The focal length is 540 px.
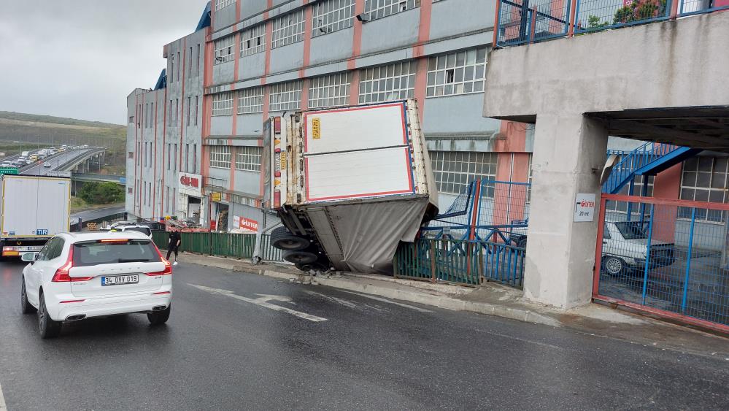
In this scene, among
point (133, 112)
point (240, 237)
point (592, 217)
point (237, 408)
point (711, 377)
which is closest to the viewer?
point (237, 408)

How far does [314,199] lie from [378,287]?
94.2 inches

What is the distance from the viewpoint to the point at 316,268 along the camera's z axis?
1421 cm

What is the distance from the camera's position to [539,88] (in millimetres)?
9625

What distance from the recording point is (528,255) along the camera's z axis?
9828 millimetres

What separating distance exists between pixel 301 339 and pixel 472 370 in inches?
99.0

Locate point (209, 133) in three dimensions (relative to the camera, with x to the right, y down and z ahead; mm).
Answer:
(-11751, -5488, 40875)

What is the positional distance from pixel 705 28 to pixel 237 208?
3261 cm

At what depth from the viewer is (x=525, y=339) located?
7719 mm

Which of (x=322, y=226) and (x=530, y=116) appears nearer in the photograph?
(x=530, y=116)

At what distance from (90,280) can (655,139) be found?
1172cm

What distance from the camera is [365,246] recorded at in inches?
497

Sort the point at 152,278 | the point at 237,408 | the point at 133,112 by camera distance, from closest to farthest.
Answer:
1. the point at 237,408
2. the point at 152,278
3. the point at 133,112

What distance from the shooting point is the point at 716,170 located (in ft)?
49.0

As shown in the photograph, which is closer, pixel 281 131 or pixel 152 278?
pixel 152 278

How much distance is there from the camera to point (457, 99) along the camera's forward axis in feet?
67.7

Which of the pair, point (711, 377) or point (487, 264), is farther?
point (487, 264)

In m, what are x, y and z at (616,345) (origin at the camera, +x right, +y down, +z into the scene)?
(3.47, 1.92, 7.39)

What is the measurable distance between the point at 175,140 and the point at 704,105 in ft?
146

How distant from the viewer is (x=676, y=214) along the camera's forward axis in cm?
892

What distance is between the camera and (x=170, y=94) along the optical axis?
156 feet

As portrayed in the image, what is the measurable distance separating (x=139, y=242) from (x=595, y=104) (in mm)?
7585

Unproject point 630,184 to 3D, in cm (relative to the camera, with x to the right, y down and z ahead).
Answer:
(728, -58, 1474)
